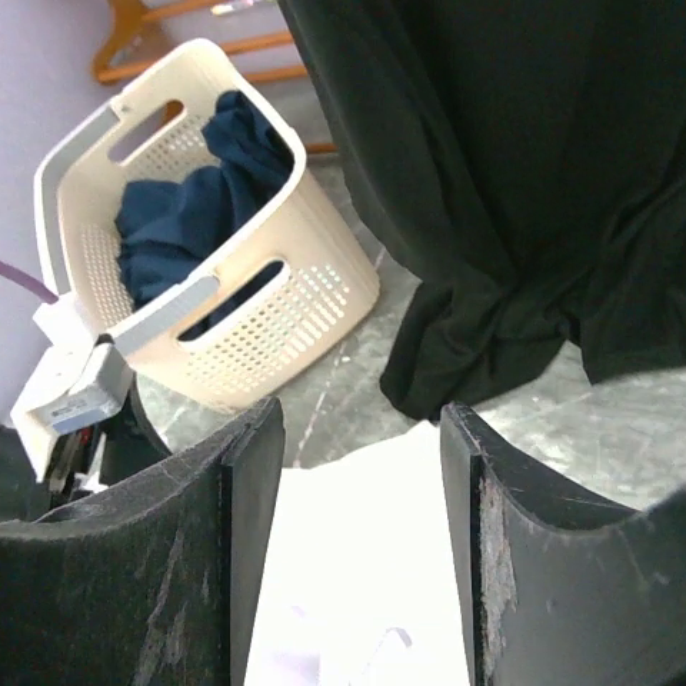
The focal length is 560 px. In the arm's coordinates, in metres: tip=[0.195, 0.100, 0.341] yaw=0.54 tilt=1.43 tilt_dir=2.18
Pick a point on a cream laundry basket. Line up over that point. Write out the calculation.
Cream laundry basket: pixel (323, 292)
Where the gripper would land: (568, 572)
Gap right in the image ≈ -0.175 m
Gap up in the image ≈ 0.246 m
Image right, in the arm's axes = (cos(yaw), sin(yaw)) = (cos(0.54), sin(0.54)) = (0.858, 0.514)
Image up, in the arm's axes = (-sin(yaw), cos(yaw)) = (-0.514, 0.858)
Move = gap right × image right + gap up × image up = -0.175 × (0.858, 0.514) + 0.246 × (-0.514, 0.858) = (-0.277, 0.121) m
New position = tip + move = (0.195, 0.100) + (-0.277, 0.121) = (-0.082, 0.221) m
Distance to move = √((-0.277)² + 0.121²) = 0.302 m
Lined up already (within 0.02 m)? 0.302 ≥ 0.02, so no
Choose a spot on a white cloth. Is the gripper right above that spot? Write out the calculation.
White cloth: pixel (359, 603)
Where the gripper would land: (568, 572)
Gap right in the image ≈ -0.170 m
Gap up in the image ≈ -0.016 m
Image right, in the arm's axes = (cos(yaw), sin(yaw)) = (cos(0.54), sin(0.54)) = (0.858, 0.514)
Image up, in the arm's axes = (-sin(yaw), cos(yaw)) = (-0.514, 0.858)
Move = gap right × image right + gap up × image up = -0.170 × (0.858, 0.514) + (-0.016) × (-0.514, 0.858) = (-0.138, -0.101) m
New position = tip + move = (0.195, 0.100) + (-0.138, -0.101) = (0.057, -0.001) m
Distance to move = √((-0.138)² + (-0.101)²) = 0.171 m
Lined up (within 0.02 m)? 0.171 ≥ 0.02, so no
